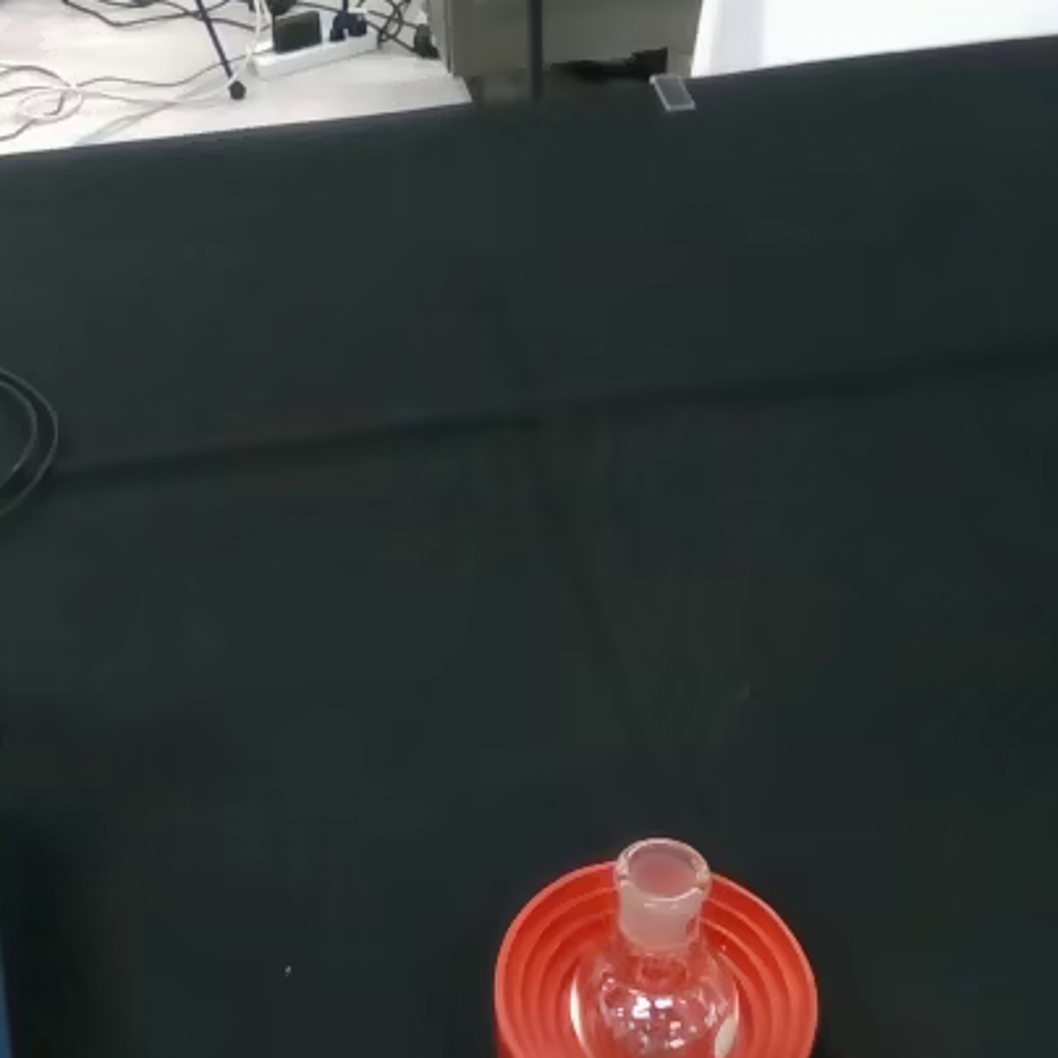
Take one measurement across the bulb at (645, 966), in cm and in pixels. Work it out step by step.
Physical size ≈ 4.2 cm
Endpoints: (582, 966), (726, 966)
Size in the image = 726 − 582 = 144 px
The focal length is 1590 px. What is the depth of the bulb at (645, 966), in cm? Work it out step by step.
Depth = focal length × physical size ÷ size in the image = 1590 × 4.2 ÷ 144 = 46.4 cm
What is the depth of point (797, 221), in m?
0.898
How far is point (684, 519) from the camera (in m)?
0.709
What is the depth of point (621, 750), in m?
0.610
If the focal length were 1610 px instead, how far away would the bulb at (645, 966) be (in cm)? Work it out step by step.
Depth = focal length × physical size ÷ size in the image = 1610 × 4.2 ÷ 144 = 47.0 cm
